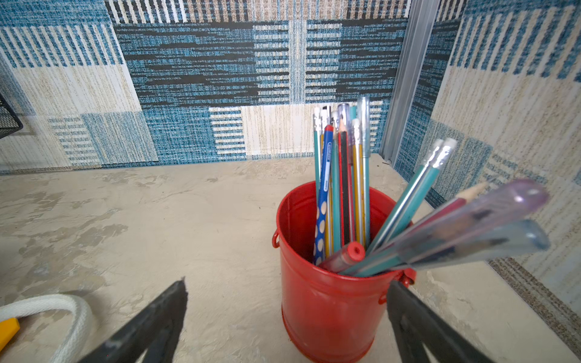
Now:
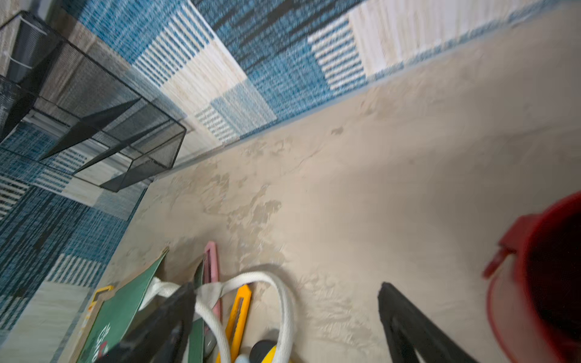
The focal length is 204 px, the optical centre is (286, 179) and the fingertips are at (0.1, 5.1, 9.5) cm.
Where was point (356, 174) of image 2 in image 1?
[216, 210]
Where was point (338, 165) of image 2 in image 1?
[204, 202]
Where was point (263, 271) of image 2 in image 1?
[65, 295]
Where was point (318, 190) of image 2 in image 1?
[177, 220]
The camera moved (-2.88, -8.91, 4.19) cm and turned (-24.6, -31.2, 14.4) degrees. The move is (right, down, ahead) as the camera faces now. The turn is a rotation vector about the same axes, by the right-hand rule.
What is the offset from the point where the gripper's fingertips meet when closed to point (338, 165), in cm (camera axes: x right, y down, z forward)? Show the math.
In image 1: (204, 202)
Lens distortion: small, but non-square pixels can throw off triangulation
Depth by eye ≈ 31.6 cm
Right of the camera ≈ 7.9 cm
Down from the camera ≈ -2.0 cm
Offset = (right, down, depth) − fingertips = (7.9, -2.0, 31.6) − (0.1, 5.1, 9.5) = (7.8, -7.1, 22.1) cm
Between the fingers? no
